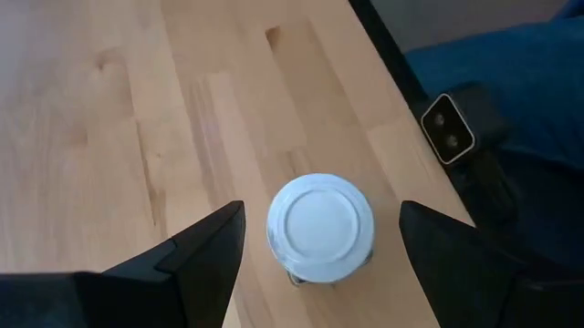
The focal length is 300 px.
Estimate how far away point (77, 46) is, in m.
0.304
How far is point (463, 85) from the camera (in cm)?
19.6
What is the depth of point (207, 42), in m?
0.291
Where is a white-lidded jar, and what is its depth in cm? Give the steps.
Location: (321, 224)
Edges: (320, 174), (320, 282)
Size in the image = 282 - 174 = 108 px
Actual size ~ 4.3 cm
Depth = focal length * actual size / size in the image = 300 * 4.3 / 108 = 11.9 cm
